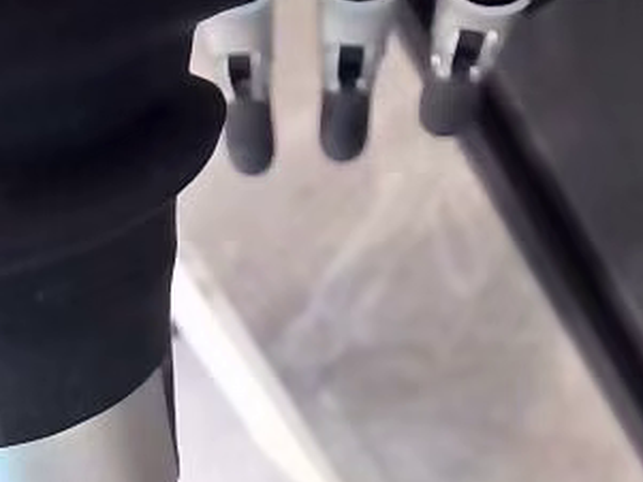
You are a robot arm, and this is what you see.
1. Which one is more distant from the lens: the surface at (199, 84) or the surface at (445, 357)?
surface at (445, 357)
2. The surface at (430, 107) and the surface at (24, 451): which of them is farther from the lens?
surface at (430, 107)
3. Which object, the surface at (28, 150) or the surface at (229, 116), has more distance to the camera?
surface at (229, 116)
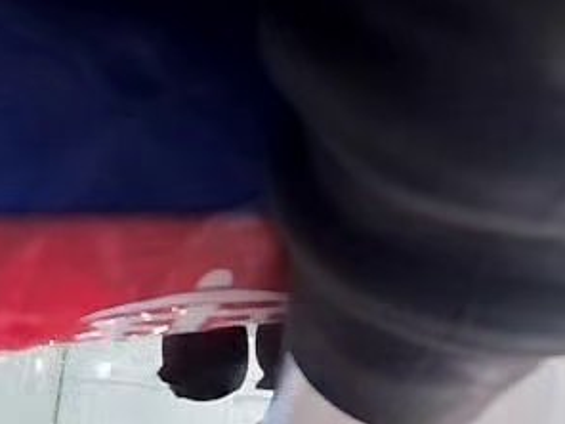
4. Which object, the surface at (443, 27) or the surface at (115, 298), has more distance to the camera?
surface at (115, 298)
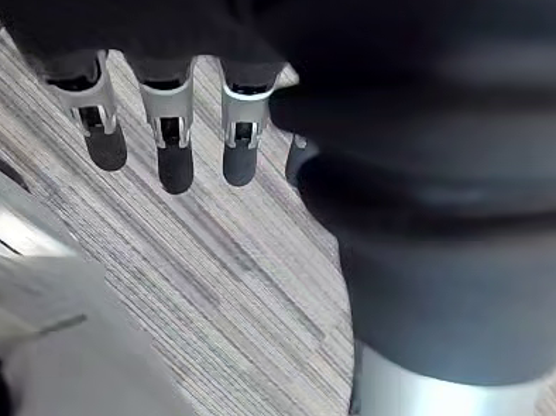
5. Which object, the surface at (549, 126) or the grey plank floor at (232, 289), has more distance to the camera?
grey plank floor at (232, 289)
